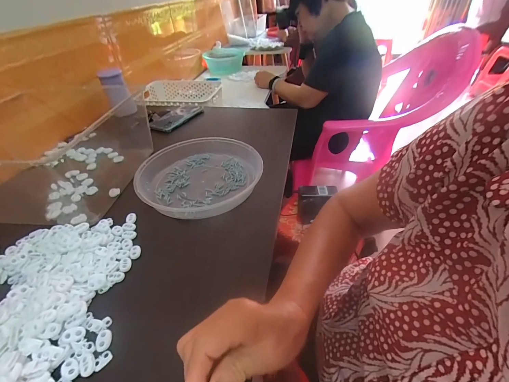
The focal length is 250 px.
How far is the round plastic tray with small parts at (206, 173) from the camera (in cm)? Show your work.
Opposite edges: (134, 192), (263, 165)
Actual size ≈ 25.4 cm
Apparent size = √((263 − 134)² + (192 − 165)²) = 132 px
Distance from the camera = focal length × actual size ÷ apparent size = 250 × 25.4 ÷ 132 = 48.1 cm
